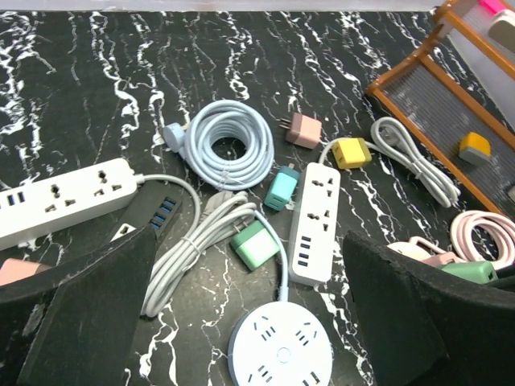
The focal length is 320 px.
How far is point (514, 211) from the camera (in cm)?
51.9
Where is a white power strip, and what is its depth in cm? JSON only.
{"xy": [314, 224], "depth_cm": 39.2}
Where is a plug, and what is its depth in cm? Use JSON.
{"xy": [283, 185], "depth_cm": 39.5}
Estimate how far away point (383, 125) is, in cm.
49.0
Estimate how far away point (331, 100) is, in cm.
53.4
